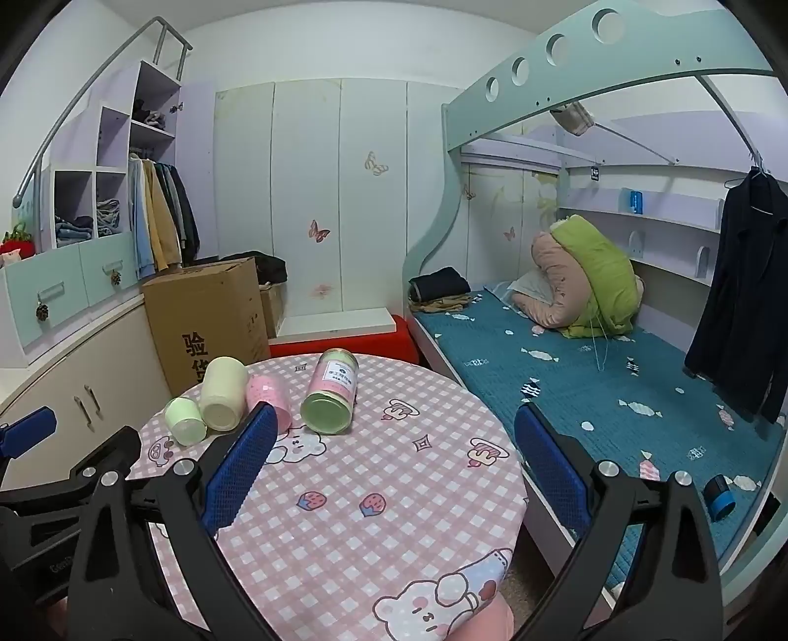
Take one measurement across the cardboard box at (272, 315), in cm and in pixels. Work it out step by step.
Physical span ≈ 27.2 cm
Endpoints: (272, 284), (273, 337)
Span in the image = √((273 - 272)² + (337 - 284)²) = 53 px
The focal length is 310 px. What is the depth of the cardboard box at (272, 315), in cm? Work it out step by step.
Depth = focal length × physical span / span in the image = 310 × 27.2 / 53 = 159.1 cm
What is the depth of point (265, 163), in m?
1.46
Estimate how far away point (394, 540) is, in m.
0.23
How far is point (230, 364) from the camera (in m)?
0.43
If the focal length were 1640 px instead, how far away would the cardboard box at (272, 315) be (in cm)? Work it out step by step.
Depth = focal length × physical span / span in the image = 1640 × 27.2 / 53 = 841.7 cm
